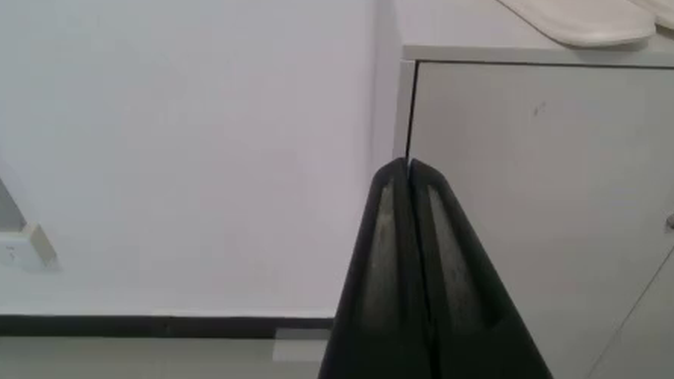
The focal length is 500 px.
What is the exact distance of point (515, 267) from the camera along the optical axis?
37.0 centimetres

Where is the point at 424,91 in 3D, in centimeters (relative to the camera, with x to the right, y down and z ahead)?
(4.8, -5.4, 26.9)

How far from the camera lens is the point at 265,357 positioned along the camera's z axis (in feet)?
2.57

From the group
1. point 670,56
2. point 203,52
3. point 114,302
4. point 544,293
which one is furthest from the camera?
point 114,302

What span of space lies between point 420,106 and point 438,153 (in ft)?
0.12

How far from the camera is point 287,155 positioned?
1.913 feet

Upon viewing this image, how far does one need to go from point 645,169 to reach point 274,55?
1.165 feet

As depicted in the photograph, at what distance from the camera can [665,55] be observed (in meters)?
0.26

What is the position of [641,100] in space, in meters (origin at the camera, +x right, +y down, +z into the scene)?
(0.178, -0.052, 0.277)

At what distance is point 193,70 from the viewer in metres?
0.52

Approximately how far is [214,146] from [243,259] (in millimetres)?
189

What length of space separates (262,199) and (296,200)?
42mm

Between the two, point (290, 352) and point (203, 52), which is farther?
point (290, 352)

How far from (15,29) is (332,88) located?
12.34 inches

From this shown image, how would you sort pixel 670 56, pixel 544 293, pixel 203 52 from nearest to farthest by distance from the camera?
pixel 670 56, pixel 544 293, pixel 203 52

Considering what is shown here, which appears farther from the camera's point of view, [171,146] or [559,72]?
[171,146]

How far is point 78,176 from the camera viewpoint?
605 millimetres

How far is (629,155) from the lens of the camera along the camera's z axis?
303mm

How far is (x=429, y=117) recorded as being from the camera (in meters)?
0.28

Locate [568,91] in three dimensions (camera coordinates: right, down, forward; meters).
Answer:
(0.131, -0.055, 0.272)

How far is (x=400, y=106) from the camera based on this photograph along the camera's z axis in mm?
276

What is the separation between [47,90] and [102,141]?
0.244 feet

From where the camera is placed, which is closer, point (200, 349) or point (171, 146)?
point (171, 146)
